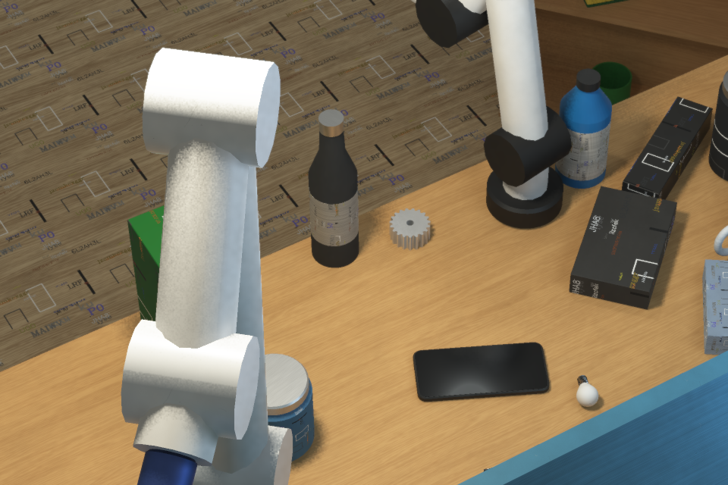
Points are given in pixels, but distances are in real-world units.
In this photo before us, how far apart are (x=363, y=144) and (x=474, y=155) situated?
0.217 meters

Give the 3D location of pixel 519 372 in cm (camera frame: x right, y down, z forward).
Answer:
(18.6, 15.5, 250.6)

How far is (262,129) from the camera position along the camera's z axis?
1854 millimetres

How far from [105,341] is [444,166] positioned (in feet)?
5.190

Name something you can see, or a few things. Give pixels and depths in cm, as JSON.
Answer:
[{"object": "bottle", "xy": [333, 196], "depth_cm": 254.2}, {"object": "bulb", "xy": [586, 392], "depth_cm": 246.2}]

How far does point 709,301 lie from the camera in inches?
100.15

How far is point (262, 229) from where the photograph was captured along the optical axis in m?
3.936

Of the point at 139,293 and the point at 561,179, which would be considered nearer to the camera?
the point at 139,293

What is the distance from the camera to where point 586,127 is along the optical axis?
2646 mm

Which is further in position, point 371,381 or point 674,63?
point 674,63

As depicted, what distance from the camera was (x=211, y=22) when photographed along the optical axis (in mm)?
4340

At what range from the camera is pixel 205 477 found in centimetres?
217.7

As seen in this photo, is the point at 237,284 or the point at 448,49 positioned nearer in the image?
the point at 237,284

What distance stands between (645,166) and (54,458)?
0.843m

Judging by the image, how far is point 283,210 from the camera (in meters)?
3.969

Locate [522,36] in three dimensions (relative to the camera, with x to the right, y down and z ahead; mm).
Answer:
(189, -245, 2503)

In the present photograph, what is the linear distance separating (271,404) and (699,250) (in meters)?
0.628

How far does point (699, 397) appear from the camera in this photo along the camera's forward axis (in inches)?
72.71
